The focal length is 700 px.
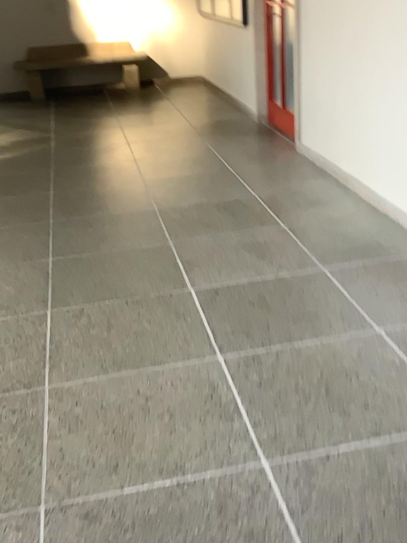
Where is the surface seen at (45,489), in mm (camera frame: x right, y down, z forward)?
(-492, 677, 2207)

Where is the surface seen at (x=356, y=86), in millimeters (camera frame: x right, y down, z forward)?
(989, -1197, 4482)

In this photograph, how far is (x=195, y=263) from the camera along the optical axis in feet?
12.3

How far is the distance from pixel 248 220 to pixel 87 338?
1.58m

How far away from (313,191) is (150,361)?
2.34 m

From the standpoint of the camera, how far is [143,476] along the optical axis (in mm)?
2229

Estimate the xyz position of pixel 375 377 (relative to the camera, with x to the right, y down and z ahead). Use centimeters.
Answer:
(65, 40, 264)

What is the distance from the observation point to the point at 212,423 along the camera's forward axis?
2454mm

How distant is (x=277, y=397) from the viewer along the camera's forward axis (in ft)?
8.43

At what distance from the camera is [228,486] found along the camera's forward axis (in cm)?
216

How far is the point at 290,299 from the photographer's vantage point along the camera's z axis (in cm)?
329

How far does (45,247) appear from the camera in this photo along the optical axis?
13.6 feet

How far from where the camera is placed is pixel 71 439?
7.94ft

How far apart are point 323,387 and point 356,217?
6.13 ft

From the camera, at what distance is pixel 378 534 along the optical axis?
193cm
